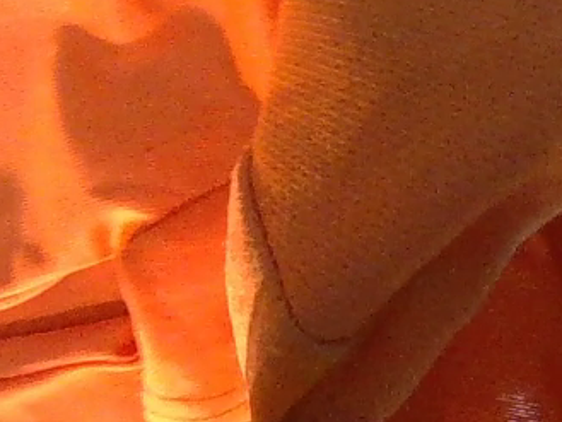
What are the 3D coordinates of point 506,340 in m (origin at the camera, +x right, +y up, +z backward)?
(0.059, -0.034, -0.176)

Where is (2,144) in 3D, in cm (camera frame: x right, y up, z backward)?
(-7.8, 1.9, -18.6)

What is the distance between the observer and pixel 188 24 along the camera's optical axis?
0.181 metres

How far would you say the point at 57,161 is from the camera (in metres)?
0.184

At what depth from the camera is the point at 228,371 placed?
179 mm

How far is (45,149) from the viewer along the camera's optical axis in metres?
0.184

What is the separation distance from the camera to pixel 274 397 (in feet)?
0.269

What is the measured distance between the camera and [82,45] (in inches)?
7.11

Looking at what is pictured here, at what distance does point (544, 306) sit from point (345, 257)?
4.76 inches

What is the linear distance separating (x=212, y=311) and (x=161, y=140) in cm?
4.9

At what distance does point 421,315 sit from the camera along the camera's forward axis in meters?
0.094

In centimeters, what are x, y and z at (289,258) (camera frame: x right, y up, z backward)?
(0.1, -0.6, -8.4)

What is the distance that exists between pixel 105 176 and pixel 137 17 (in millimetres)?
44

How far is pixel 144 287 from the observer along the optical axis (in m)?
0.183

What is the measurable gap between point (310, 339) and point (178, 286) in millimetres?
106

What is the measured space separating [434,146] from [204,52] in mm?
108

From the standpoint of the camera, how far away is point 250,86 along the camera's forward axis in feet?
0.596

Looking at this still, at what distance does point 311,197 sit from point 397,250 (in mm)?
13
